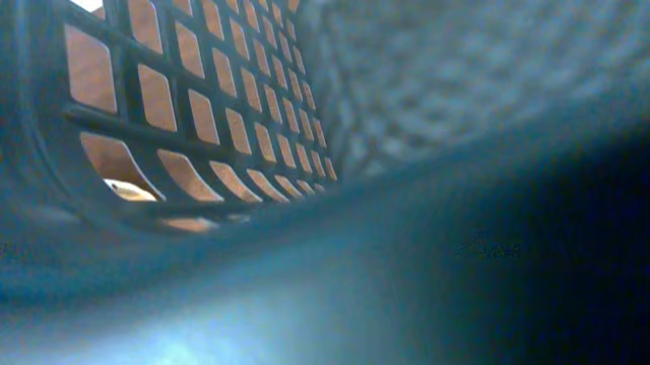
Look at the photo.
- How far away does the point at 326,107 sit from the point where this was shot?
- Close to 29.6 centimeters.
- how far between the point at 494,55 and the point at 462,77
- About 2.9 centimeters, straight-line.
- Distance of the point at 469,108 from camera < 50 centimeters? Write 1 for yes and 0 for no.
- 1
